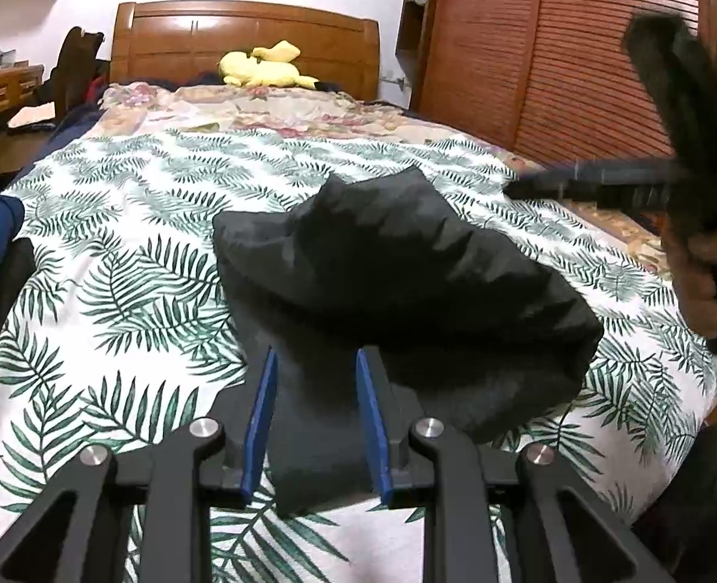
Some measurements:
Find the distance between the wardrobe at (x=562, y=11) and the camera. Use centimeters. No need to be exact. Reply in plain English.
Looks like 85 cm.

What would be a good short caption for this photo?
Gripper poised over dark cloth on a leafy bedspread.

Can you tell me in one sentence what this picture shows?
A gripper with two blue-lined jaws is in front of a crumpled piece of dark fabric on a bed.

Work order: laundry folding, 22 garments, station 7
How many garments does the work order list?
The work order lists 22 garments.

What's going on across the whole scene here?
A dark, partly folded cloth lies on a bed covered with a leaf-patterned sheet, with a gripper's jaws in the foreground and another dark tool held by a hand at the right. Farther back are a flowered cover, a yellow plush toy and a wooden headboard. Reddish-brown slatted doors stand along the right side of the room.

